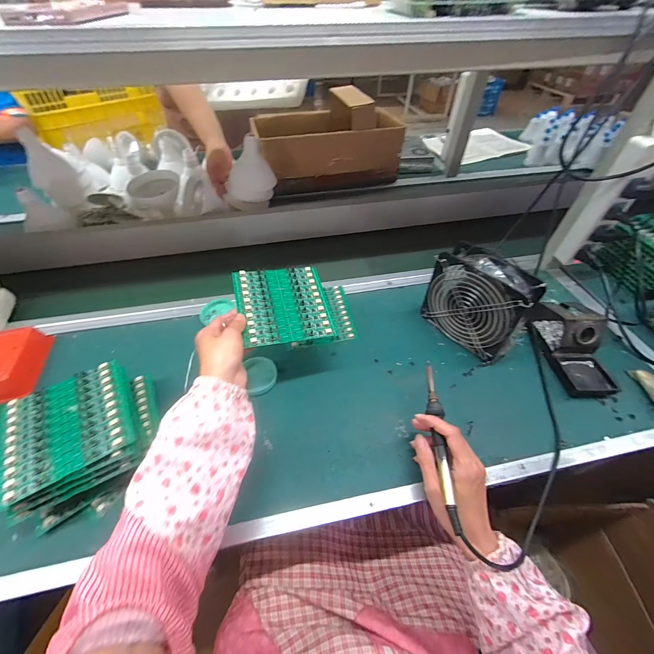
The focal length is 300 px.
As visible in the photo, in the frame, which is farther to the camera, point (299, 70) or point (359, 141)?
point (359, 141)

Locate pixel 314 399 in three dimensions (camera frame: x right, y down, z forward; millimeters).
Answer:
(-20, 114, 469)

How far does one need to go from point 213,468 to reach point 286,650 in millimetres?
299

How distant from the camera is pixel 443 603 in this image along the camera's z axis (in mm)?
449

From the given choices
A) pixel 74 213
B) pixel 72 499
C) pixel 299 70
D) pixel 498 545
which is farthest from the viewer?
pixel 74 213

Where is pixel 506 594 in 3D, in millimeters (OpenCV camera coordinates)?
(177, 263, 296)

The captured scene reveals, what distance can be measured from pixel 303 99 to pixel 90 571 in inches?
43.51

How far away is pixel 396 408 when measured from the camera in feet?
1.49

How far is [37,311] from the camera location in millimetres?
603

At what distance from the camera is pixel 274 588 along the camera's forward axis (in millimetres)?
441

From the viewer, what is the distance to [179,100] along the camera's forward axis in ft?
2.50

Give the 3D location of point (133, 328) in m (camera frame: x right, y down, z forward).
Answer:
(-0.358, 0.002, 0.556)

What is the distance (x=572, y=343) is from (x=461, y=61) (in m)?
0.54

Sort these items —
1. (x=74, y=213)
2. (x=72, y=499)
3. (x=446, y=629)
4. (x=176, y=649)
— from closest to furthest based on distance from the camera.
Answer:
(x=176, y=649), (x=72, y=499), (x=446, y=629), (x=74, y=213)

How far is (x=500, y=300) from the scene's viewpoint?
431 millimetres

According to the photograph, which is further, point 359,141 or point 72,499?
point 359,141

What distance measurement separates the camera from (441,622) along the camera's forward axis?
0.44m

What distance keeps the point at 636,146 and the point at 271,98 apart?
2.890 feet

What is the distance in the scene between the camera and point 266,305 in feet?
1.44

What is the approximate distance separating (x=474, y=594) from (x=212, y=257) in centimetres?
75.7

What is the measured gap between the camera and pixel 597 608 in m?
0.80

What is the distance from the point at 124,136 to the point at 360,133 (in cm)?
78.9

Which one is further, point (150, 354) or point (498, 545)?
point (150, 354)
